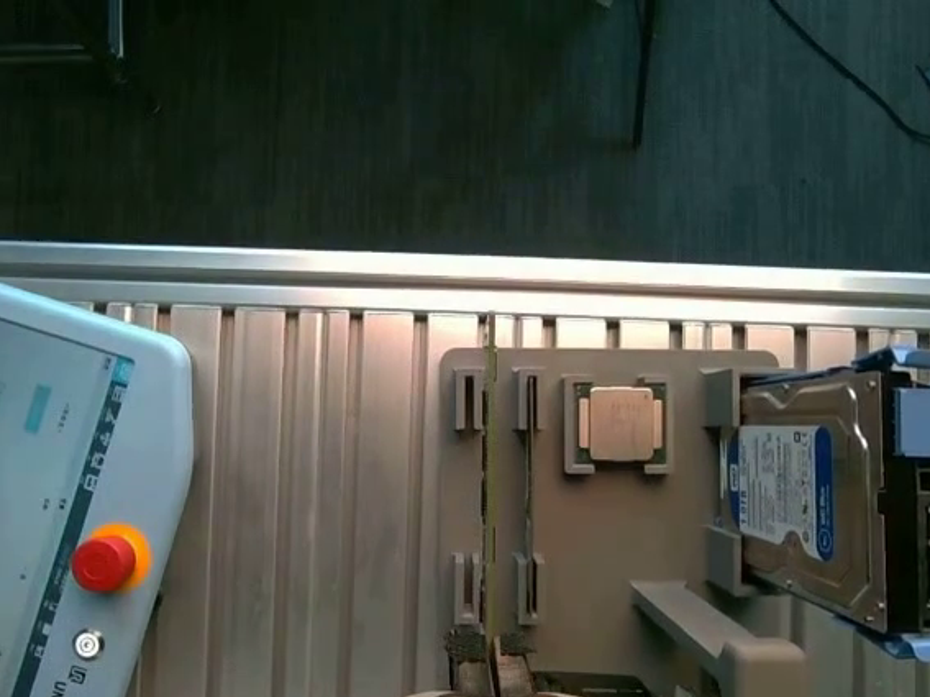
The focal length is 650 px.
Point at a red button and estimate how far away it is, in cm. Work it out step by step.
Pixel: (104, 561)
Endpoints: (104, 537), (104, 592)
Apparent size = 592 - 537 = 55 px
Physical size: about 2.9 cm
Depth = focal length * physical size / apparent size = 650 * 2.9 / 55 = 34.3 cm
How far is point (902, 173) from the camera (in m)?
1.313
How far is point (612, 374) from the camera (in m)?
0.396
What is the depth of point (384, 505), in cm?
39.5
